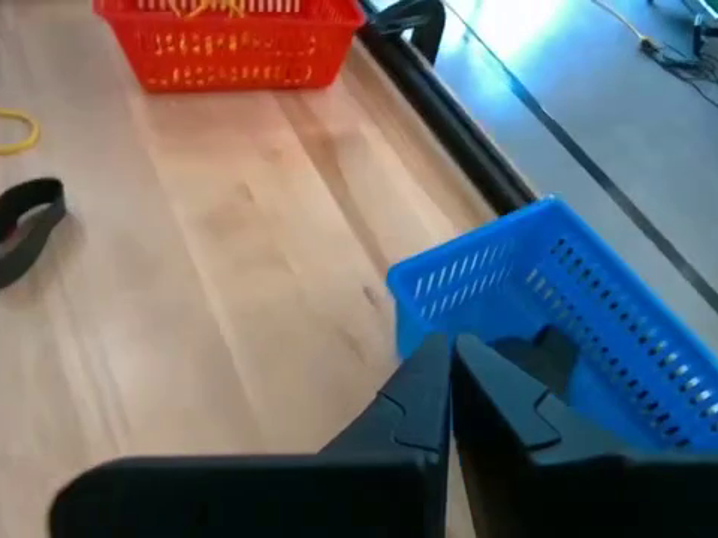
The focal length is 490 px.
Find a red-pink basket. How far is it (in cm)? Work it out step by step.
Position in the image: (226, 36)
Opposite edges: (120, 46), (350, 46)
Size in the image = 350 - 120 = 230 px
Real size ~ 13.7 cm
Distance from the camera = focal length * real size / size in the image = 490 * 13.7 / 230 = 29.2 cm
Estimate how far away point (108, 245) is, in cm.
24.1
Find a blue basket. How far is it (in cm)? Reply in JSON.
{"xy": [596, 344], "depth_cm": 25.5}
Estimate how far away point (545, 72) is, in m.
2.18
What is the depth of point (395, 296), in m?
0.20
